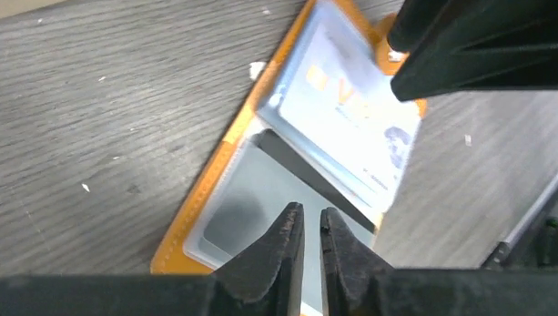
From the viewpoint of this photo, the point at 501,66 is 0.149 m away.
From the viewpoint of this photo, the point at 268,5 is 0.179 m away.
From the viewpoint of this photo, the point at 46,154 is 0.130 m away.
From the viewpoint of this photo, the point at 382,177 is 0.204 m away.
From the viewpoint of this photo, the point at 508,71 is 0.151 m away.
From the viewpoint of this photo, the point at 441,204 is 0.258 m away.
